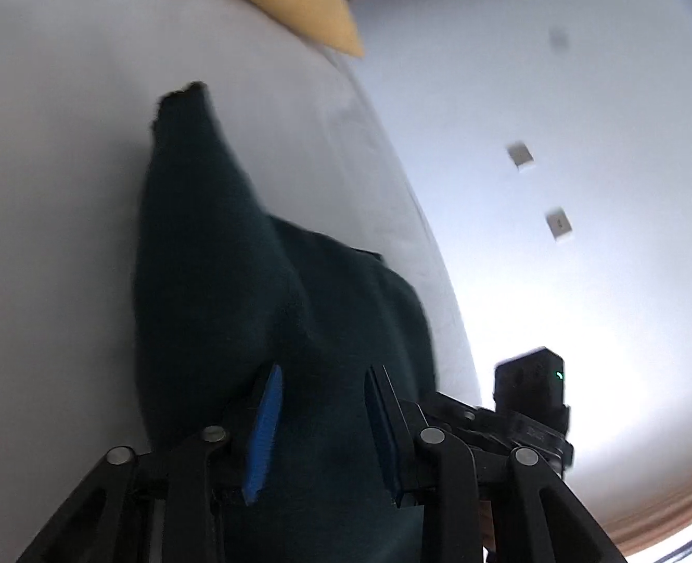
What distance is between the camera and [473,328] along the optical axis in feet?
4.83

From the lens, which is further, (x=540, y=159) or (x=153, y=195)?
(x=540, y=159)

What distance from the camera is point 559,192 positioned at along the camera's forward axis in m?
1.22

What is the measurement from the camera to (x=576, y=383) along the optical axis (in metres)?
1.18

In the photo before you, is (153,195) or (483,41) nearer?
(153,195)

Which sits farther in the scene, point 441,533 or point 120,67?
point 120,67

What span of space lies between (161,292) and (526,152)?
165.9cm

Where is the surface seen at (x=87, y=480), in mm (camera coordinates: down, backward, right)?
(58, -56, -74)

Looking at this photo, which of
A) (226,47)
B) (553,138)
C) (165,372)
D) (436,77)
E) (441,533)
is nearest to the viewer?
(441,533)

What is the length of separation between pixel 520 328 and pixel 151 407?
5.083 ft

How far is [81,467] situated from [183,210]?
10.5 centimetres

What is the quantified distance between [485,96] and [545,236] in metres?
0.80

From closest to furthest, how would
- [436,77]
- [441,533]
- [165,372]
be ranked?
[441,533] → [165,372] → [436,77]

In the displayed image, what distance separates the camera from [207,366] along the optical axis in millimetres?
107

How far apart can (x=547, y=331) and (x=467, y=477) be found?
4.961 feet

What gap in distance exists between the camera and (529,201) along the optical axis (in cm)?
131.0

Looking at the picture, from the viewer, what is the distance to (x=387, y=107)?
5.641ft

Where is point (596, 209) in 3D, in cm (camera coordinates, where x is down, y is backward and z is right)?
(-33.9, -112.2, 116.5)

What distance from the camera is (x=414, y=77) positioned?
1620 millimetres

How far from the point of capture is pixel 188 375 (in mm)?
103

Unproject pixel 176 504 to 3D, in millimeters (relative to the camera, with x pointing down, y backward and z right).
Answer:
(57, -58, -42)

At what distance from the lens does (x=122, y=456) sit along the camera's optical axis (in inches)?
2.75

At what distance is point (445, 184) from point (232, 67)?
1.50 m
